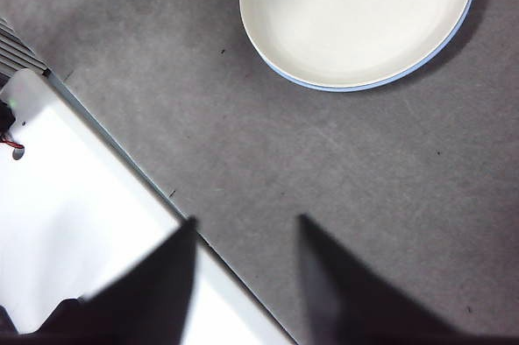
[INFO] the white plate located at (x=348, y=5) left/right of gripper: right
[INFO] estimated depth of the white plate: 37.5 cm
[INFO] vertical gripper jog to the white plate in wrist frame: up: 4.9 cm
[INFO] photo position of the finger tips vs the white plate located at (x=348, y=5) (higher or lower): lower
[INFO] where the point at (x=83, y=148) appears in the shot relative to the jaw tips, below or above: above
